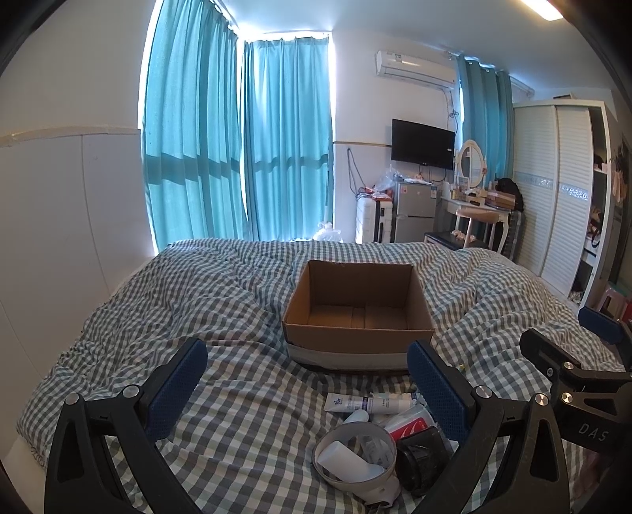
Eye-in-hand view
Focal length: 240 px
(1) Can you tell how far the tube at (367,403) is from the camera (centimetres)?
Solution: The camera is 28.2 cm from the tube at (367,403).
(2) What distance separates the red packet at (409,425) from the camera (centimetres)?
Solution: That's 21.9 cm.
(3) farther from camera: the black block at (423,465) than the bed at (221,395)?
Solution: no
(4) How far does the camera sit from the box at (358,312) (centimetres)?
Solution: The camera is 50.6 cm from the box at (358,312).
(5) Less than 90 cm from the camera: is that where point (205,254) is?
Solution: yes
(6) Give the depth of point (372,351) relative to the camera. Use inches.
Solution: Point (372,351) sits about 13.0 in away.
